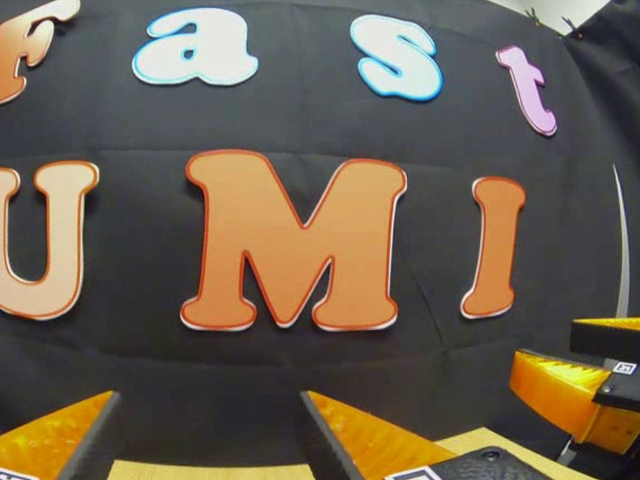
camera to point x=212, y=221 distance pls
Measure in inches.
21.7 inches
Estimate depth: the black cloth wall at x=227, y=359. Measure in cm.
57.6 centimeters
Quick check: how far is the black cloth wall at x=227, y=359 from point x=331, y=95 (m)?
0.566 meters
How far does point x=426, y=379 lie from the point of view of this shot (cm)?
67.7 centimeters
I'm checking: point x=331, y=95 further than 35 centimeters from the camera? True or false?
True
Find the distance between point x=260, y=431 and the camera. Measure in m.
0.602 meters
